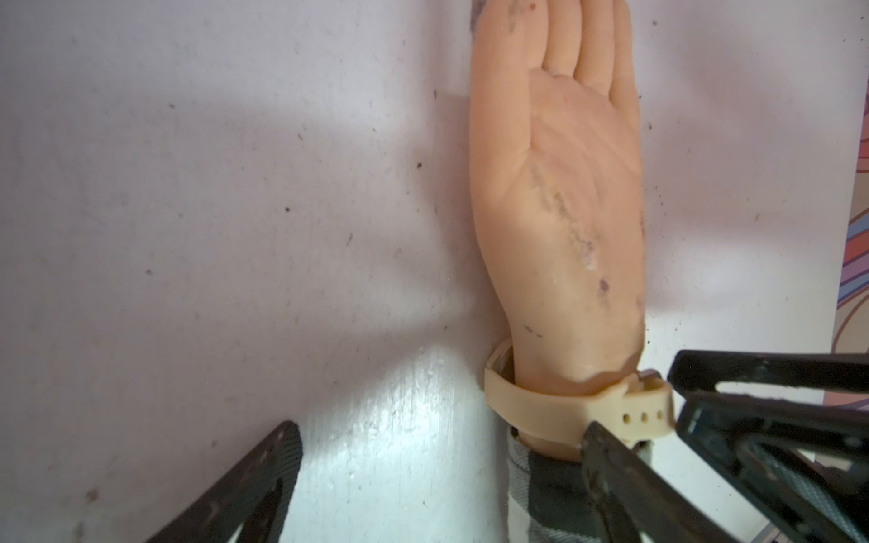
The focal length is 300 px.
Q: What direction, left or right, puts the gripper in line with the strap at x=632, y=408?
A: right
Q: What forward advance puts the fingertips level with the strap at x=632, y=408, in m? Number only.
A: 0.011
